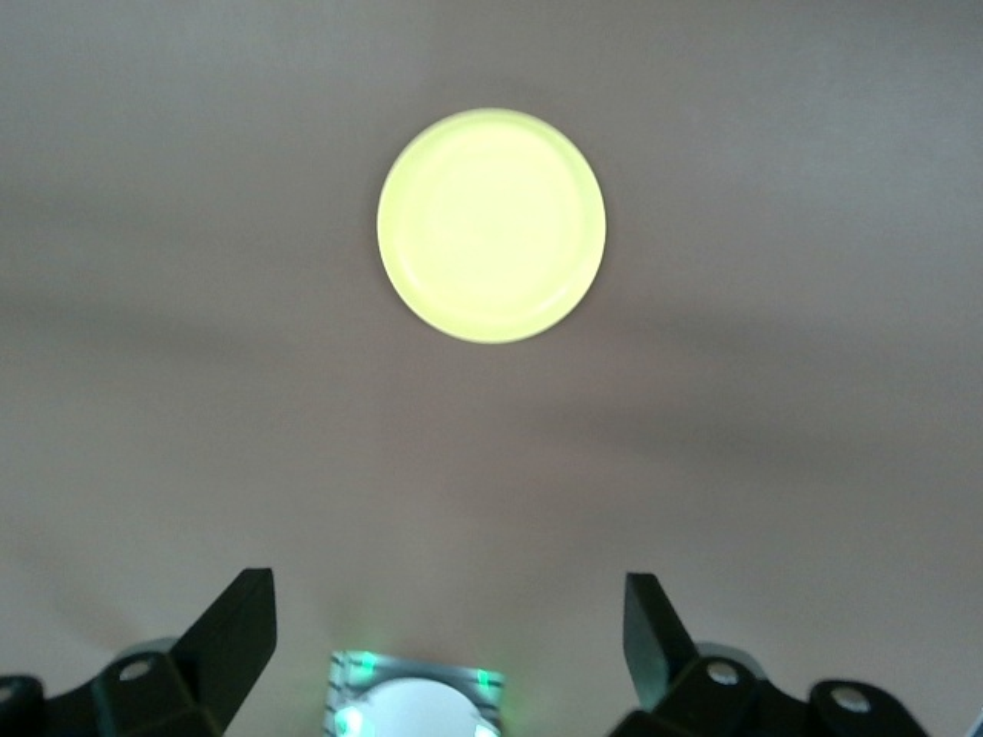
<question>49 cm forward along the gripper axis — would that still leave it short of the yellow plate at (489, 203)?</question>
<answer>No.</answer>
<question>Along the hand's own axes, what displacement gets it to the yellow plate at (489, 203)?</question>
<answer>Right: 0.9 cm; up: 15.8 cm; forward: 34.0 cm.</answer>
